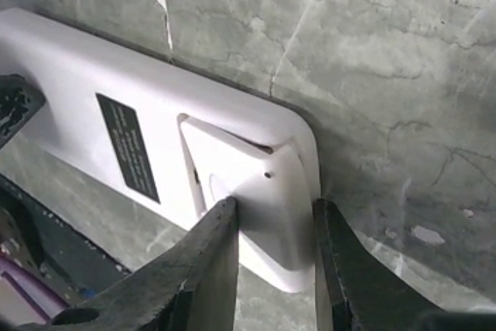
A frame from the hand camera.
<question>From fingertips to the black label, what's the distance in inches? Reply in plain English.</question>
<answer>Straight-line range from the fingertips to the black label: 2.1 inches.</answer>
